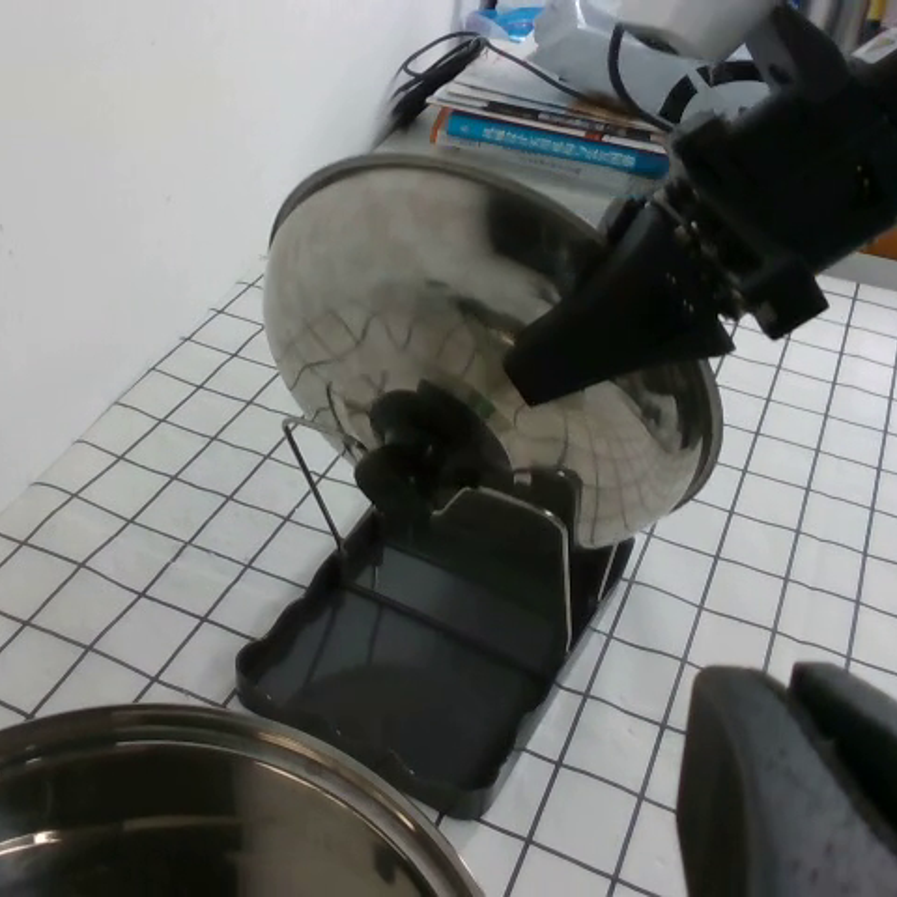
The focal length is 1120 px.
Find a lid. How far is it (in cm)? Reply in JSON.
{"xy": [412, 262], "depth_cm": 43.5}
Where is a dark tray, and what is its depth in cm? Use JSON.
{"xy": [421, 653], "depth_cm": 62.4}
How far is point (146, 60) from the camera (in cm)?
69.3
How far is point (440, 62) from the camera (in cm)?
116.9
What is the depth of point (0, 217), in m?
0.61
